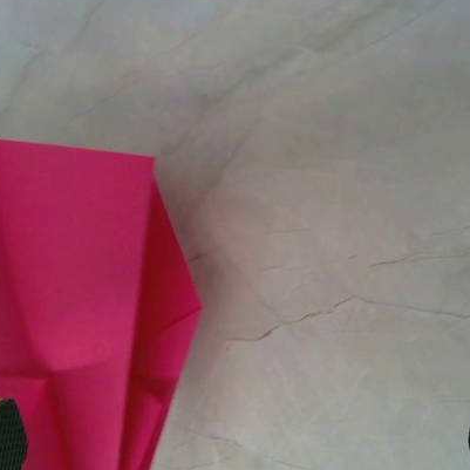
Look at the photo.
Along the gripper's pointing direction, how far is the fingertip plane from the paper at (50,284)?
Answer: 88 mm
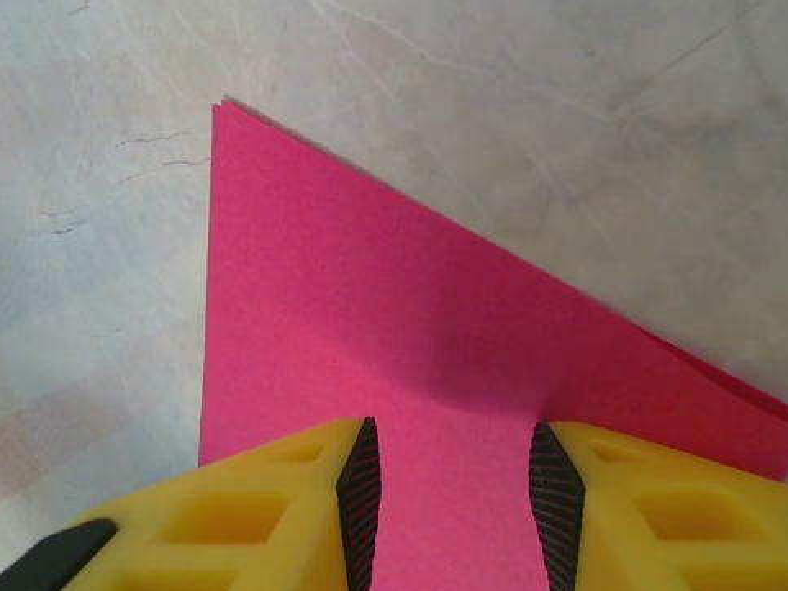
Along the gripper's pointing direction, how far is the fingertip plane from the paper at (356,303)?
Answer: 17 mm
